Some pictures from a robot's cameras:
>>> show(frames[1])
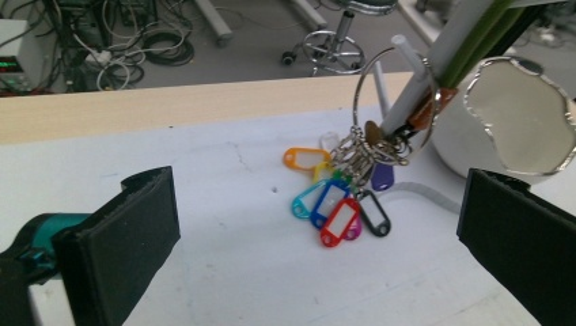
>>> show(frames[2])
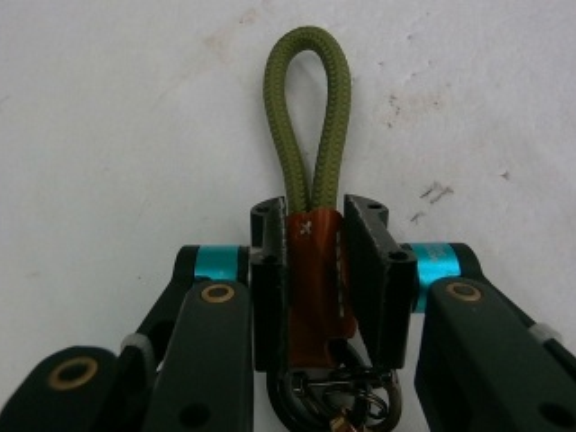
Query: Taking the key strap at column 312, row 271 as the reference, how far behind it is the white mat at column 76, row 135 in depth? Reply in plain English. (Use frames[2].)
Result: 5 cm more distance.
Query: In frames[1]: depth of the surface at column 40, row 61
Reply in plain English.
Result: Somewhere near 109 cm.
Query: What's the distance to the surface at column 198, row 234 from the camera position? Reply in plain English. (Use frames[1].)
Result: Approximately 24 cm.
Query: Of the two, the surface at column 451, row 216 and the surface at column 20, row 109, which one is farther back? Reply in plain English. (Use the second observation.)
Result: The surface at column 20, row 109 is further.
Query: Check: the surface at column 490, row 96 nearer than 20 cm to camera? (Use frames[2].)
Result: yes
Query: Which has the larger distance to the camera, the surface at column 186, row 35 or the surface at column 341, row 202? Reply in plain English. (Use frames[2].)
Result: The surface at column 186, row 35, by depth.
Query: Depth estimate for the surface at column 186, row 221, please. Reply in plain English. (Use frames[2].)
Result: About 13 cm.
